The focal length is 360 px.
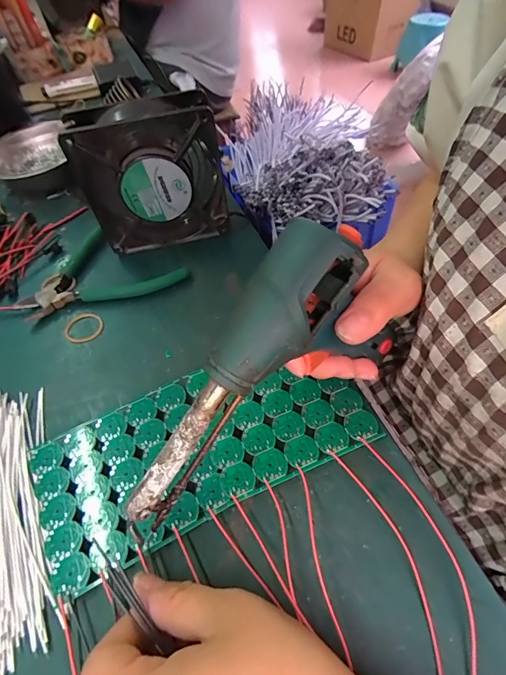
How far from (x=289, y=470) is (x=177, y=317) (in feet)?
0.522

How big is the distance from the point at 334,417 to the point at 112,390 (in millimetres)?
164

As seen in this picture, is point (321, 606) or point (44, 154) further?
point (44, 154)

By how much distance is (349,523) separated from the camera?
211 mm

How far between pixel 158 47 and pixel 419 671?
4.594 ft

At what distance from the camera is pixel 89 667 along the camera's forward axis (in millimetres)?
146

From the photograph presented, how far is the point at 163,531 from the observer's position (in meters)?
0.208

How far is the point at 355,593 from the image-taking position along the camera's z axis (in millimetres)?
193

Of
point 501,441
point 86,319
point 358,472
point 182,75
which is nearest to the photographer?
point 501,441

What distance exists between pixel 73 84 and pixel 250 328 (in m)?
0.711

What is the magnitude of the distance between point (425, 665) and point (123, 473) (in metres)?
0.187

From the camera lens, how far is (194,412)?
174mm

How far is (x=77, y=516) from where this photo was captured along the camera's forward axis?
0.216 metres

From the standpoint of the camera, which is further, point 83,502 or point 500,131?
point 83,502

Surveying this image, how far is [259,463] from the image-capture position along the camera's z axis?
226 mm

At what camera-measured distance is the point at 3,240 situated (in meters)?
0.392

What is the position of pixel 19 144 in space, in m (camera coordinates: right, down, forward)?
(-0.305, -0.252, 0.474)

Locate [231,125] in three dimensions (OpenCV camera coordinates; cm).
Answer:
(-7.1, -70.5, 120.9)

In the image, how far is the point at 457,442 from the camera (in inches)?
8.29

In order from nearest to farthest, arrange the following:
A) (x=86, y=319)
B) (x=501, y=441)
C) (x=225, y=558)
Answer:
(x=501, y=441) < (x=225, y=558) < (x=86, y=319)

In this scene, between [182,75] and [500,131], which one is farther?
[182,75]

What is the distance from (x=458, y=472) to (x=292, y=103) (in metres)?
1.295

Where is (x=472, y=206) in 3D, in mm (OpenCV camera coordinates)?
(115, -69, 190)
